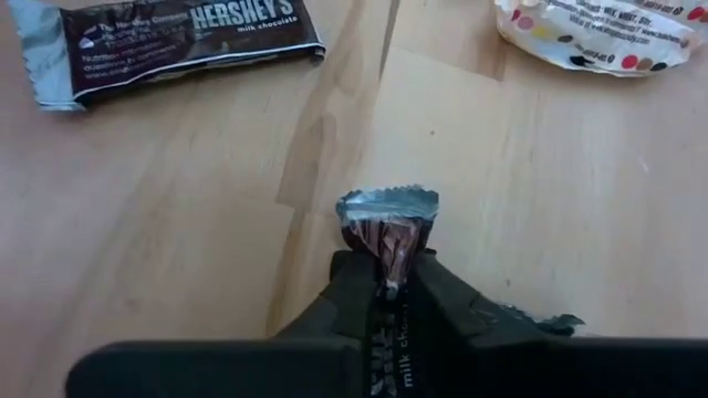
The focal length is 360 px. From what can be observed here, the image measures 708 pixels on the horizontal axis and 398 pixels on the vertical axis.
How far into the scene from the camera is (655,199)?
130 mm

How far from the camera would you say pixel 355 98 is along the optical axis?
0.117m

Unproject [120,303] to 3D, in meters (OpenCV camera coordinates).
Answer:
(-0.065, 0.028, 0.097)

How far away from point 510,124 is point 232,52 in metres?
0.094

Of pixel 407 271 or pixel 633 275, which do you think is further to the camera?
pixel 633 275

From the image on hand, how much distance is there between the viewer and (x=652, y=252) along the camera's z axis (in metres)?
0.126

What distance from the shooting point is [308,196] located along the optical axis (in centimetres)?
11.0

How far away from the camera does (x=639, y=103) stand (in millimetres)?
135

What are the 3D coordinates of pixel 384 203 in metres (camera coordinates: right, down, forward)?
(0.008, 0.000, 0.102)

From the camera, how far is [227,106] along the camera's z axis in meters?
0.110

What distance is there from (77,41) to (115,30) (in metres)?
0.010

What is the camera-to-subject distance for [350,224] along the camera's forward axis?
10.0 centimetres

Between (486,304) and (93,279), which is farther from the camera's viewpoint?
(93,279)

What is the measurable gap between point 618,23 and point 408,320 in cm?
12.3

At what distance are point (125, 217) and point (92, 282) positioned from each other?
1.9cm

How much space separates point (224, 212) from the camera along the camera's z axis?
10.5cm
